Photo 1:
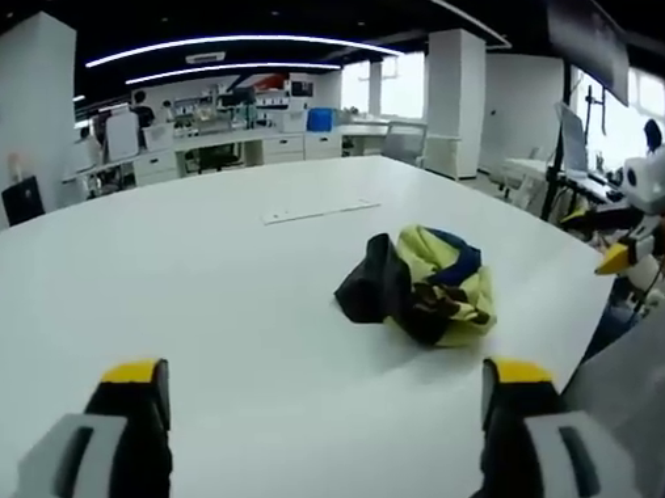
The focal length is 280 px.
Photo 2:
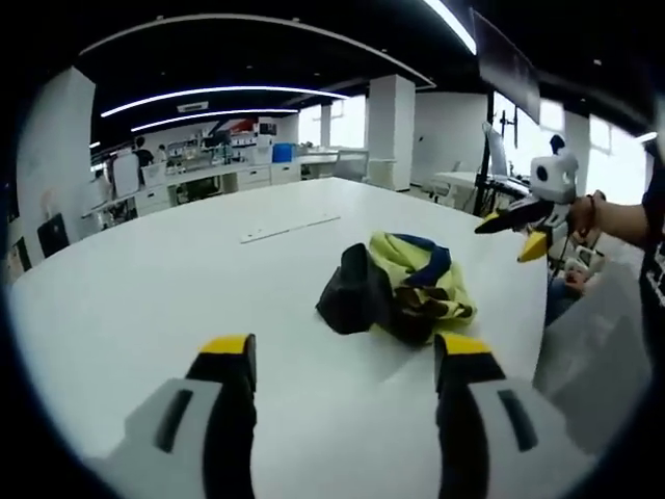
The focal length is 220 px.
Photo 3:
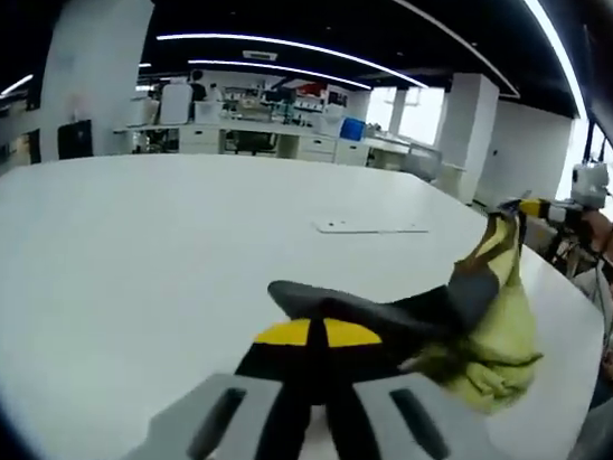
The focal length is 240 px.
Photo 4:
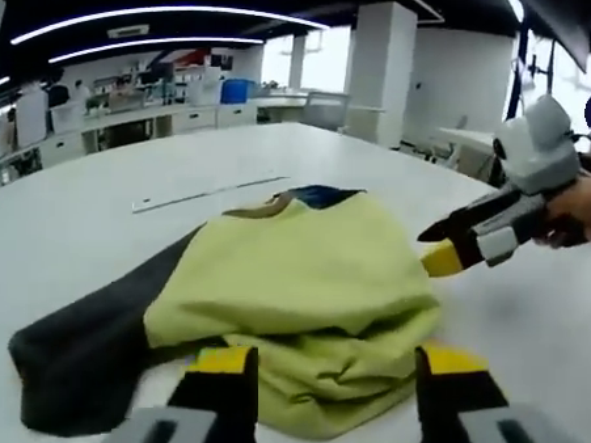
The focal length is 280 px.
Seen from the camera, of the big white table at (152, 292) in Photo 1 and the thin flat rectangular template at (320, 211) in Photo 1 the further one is the thin flat rectangular template.
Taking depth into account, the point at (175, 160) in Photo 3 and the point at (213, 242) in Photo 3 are 22.8 in apart.
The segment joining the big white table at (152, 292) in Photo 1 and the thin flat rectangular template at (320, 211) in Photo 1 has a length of 16.5 in.
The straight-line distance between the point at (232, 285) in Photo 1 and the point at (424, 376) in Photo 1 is 11.4 in.
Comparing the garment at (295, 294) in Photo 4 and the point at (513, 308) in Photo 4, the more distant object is the point at (513, 308) in Photo 4.
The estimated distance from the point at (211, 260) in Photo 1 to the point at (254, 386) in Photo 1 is 10.7 in.
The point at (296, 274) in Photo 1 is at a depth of 16.6 in.
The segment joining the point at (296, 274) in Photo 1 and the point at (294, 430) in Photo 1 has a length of 9.8 in.
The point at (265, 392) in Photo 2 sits 6.8 in from the camera.
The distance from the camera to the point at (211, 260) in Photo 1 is 17.7 in.
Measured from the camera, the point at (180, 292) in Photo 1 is 14.3 in away.
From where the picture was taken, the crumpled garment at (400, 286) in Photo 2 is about 10.5 in away.
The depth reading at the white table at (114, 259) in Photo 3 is 10.2 in.
